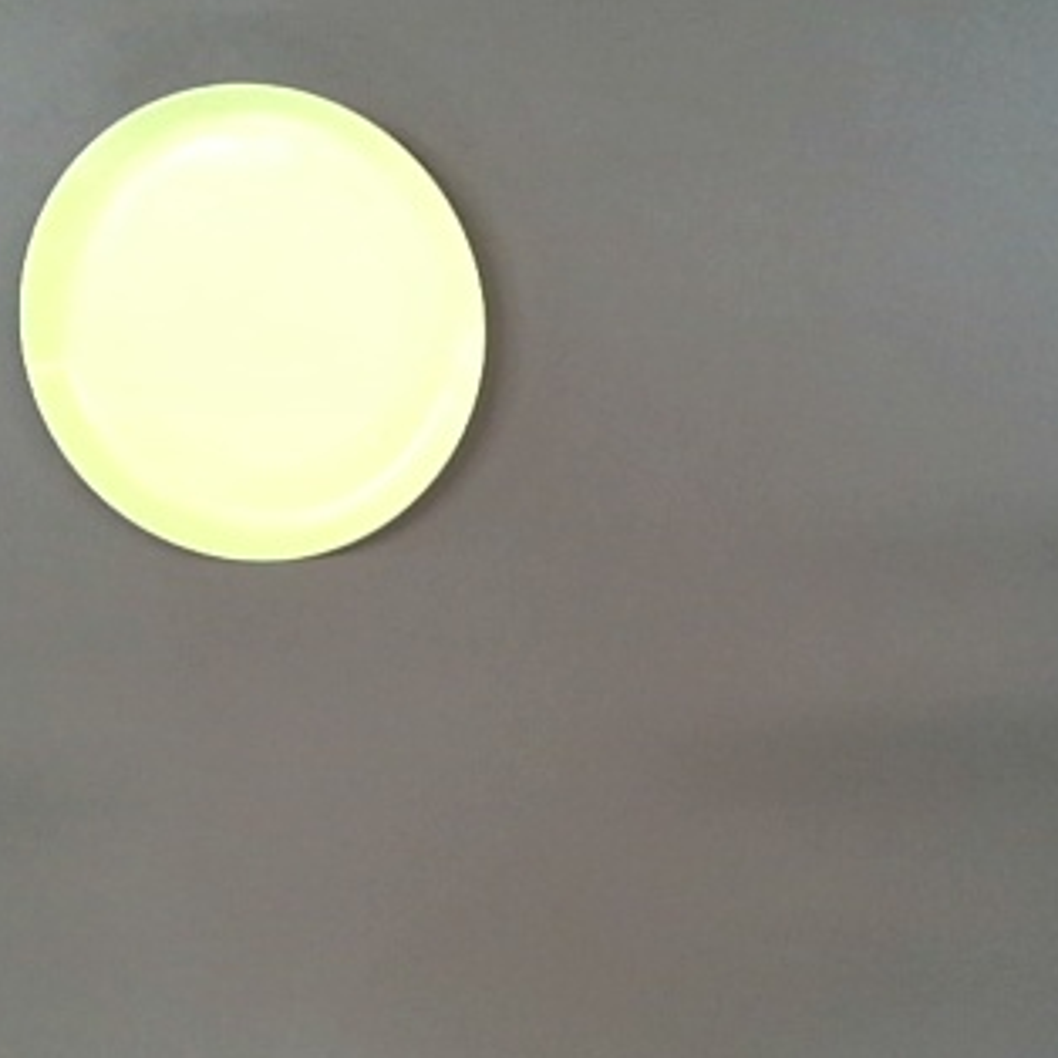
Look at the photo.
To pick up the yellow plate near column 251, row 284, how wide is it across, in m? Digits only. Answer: 0.185
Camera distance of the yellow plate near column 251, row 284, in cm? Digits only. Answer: 52.4
